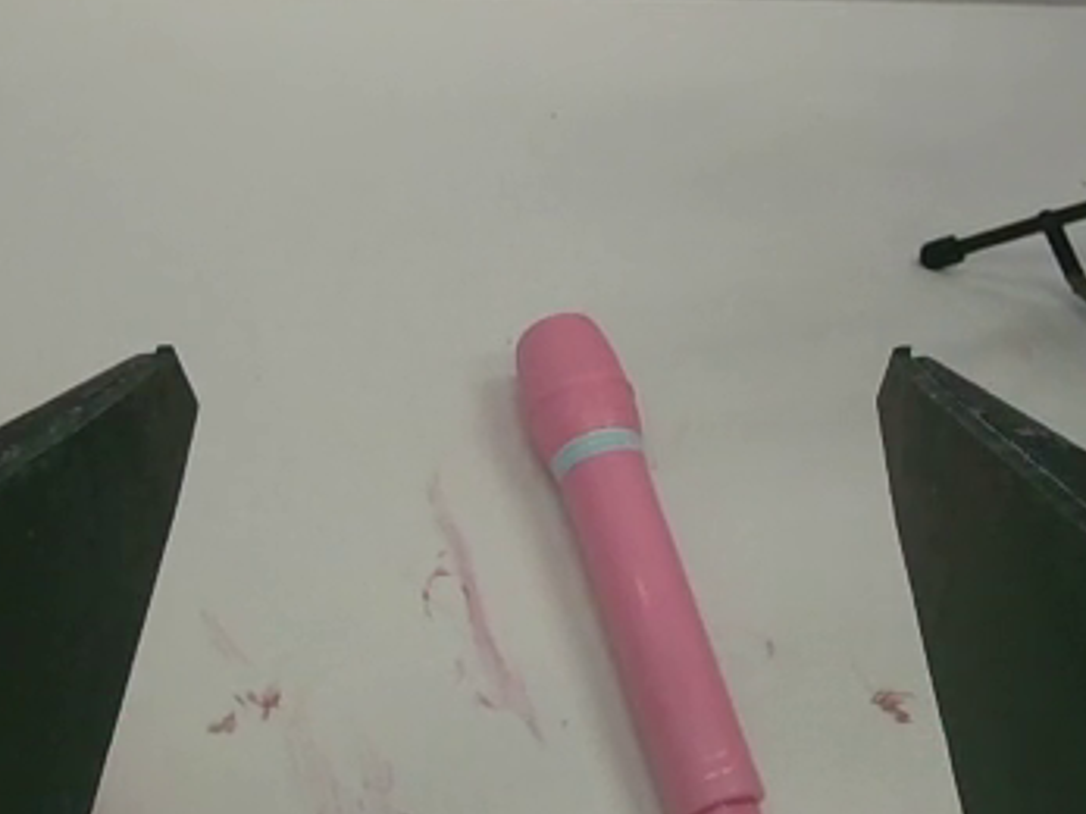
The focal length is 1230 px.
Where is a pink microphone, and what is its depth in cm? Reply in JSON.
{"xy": [580, 405], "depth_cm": 48.3}
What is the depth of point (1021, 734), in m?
0.104
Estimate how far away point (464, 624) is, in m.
0.443
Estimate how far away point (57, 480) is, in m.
0.115
